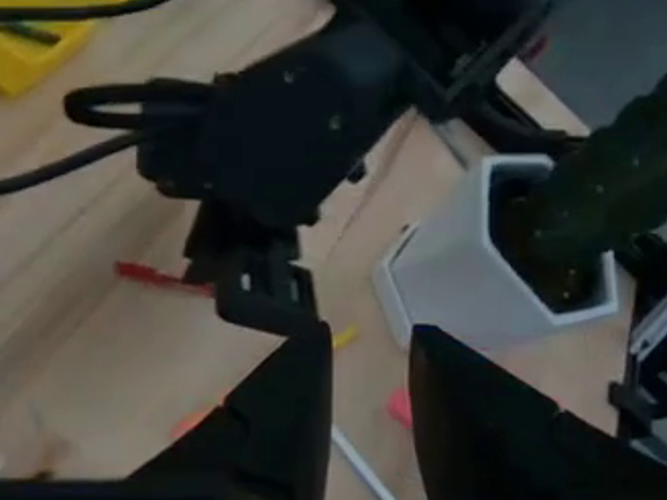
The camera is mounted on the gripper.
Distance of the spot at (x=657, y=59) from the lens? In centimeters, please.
334.1 centimeters.
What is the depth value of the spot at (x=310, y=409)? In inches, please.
3.0 inches.
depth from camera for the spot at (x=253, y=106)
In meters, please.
0.261 meters.
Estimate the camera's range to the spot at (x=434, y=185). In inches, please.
25.9 inches.
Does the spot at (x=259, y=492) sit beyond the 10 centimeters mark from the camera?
No.
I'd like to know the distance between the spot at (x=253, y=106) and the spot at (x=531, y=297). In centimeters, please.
25.9 centimeters.
